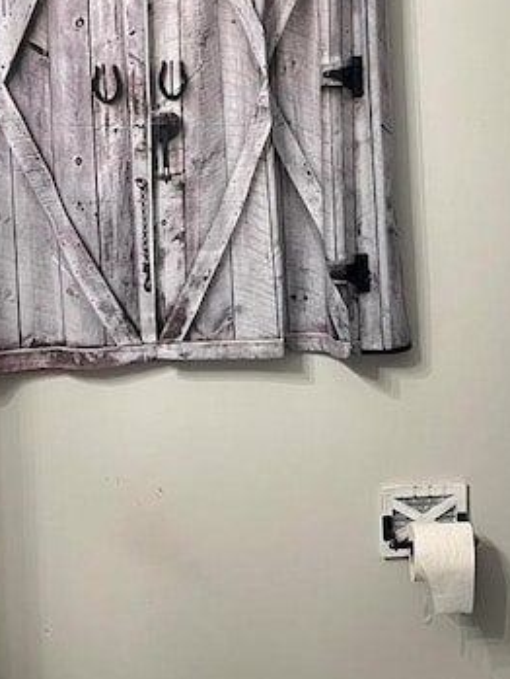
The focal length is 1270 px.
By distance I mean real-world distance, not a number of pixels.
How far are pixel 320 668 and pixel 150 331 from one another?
0.71 m

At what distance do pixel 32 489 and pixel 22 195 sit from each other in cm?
52

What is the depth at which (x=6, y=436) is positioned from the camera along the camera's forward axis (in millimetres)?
2262

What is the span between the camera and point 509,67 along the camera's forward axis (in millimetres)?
2226

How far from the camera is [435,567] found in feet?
7.33

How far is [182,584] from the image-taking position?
2.32 meters

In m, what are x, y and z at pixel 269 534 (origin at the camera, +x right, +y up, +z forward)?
(0.03, -0.35, 2.32)

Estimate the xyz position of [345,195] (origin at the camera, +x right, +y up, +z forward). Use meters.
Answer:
(0.16, 0.25, 2.20)

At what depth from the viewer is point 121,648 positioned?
7.64 feet

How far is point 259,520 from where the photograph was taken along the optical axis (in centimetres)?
231

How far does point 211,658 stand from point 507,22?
1267mm

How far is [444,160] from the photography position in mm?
2243

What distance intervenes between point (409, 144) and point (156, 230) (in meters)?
0.48

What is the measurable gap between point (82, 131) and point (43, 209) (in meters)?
0.15

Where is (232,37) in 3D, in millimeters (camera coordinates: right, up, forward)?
(-38, 512, 2132)

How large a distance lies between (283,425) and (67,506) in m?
0.41

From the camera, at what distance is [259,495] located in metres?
2.30

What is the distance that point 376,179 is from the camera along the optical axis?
216 centimetres
